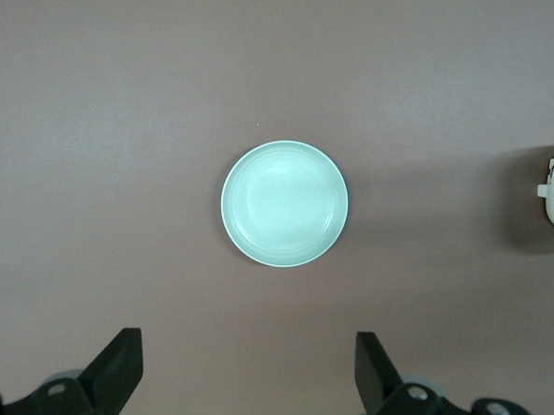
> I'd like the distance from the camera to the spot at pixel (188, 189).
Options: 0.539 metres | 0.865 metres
0.539 metres
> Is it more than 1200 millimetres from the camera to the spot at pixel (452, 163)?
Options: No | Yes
No
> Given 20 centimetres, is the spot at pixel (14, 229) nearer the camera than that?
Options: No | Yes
No
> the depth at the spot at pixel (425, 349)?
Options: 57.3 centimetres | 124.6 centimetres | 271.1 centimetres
57.3 centimetres
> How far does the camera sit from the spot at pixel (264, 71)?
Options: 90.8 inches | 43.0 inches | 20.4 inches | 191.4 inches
20.4 inches
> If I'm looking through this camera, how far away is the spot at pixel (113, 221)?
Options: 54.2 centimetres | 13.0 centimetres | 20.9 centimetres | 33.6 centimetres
54.2 centimetres
